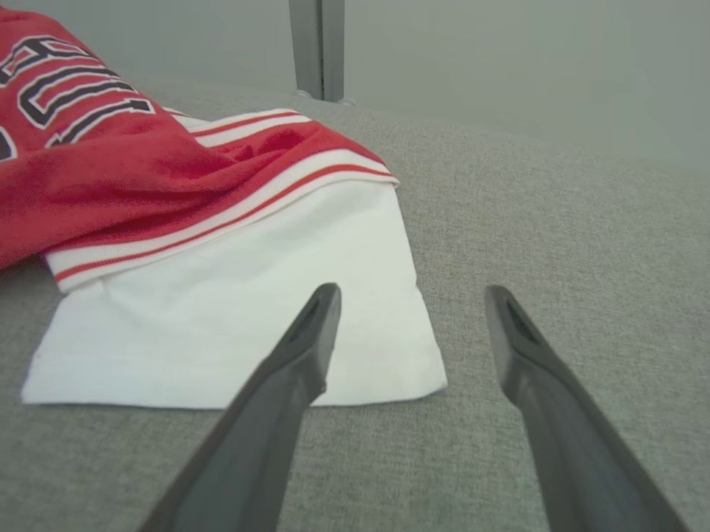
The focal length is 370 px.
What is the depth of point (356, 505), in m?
0.107
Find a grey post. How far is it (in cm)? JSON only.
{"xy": [316, 47], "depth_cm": 52.9}
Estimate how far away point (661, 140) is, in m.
0.548
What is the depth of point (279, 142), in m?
0.182
